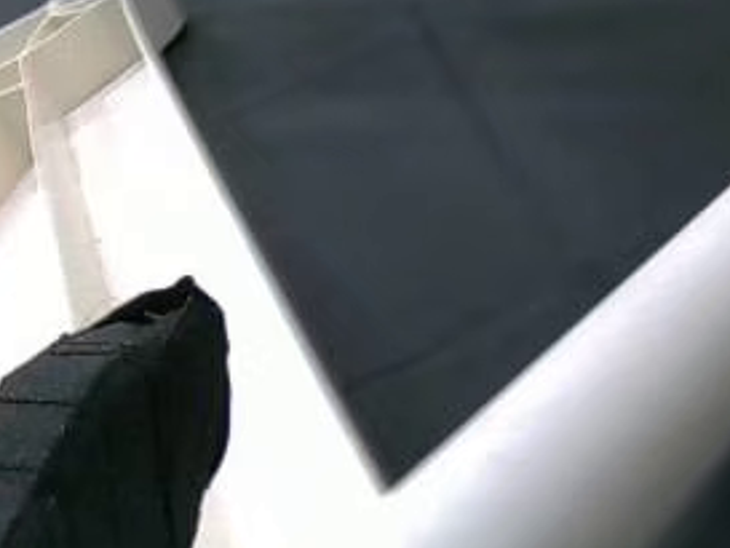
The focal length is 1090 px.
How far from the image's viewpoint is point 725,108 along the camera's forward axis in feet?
1.015

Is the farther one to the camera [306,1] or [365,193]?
[306,1]

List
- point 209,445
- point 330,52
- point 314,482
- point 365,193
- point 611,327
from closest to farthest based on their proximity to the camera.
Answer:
1. point 209,445
2. point 611,327
3. point 314,482
4. point 365,193
5. point 330,52

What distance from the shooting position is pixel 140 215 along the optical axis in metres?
0.384

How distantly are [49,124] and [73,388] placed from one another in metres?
0.401

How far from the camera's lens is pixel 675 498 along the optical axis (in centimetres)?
17.0

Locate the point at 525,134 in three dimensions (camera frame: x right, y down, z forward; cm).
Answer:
(5.1, -4.5, 34.0)

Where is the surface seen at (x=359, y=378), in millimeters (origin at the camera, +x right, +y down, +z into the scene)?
(-1, 26, 281)

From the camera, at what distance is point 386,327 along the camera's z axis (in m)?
0.293

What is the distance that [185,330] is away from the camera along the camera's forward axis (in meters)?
0.099

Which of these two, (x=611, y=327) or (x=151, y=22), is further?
(x=151, y=22)

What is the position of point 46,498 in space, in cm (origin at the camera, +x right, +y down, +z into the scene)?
(-2.0, 1.4, 7.4)

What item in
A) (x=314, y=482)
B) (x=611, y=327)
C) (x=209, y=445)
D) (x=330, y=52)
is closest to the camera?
(x=209, y=445)

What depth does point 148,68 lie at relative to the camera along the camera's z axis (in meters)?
0.477

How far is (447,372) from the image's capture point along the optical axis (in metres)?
0.270

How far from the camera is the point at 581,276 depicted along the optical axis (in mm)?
278

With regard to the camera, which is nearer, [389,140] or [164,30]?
[389,140]

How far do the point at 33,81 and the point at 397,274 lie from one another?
0.810 ft

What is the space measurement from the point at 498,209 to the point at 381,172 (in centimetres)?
5.5

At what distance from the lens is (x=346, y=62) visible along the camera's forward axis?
16.71 inches

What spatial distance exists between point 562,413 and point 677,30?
22.6cm

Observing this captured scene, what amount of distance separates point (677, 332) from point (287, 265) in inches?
6.85
